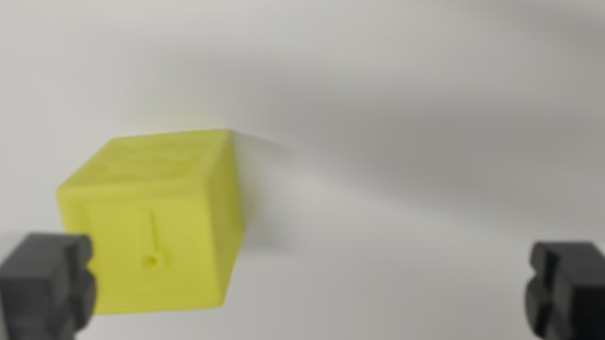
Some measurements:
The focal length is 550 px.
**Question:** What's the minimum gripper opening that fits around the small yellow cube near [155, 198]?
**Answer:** approx. 7.2 centimeters

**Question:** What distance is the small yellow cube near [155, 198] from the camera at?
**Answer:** approx. 20.4 centimeters

